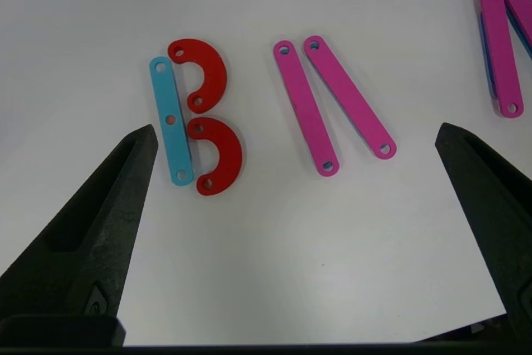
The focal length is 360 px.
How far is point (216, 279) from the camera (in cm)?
31.9
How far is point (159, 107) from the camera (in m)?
0.325
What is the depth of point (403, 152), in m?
0.328
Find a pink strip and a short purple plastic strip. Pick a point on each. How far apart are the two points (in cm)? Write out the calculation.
Pink strip: at (366, 121), depth ≈ 32.4 cm
Short purple plastic strip: at (505, 78), depth ≈ 32.4 cm
Difference across the image ≈ 13.3 cm
Depth difference = 32.4 − 32.4 = 0.0 cm
Total distance = √(difference across the image² + depth difference²) = √(13.3² + 0.0²) = 13.3 cm
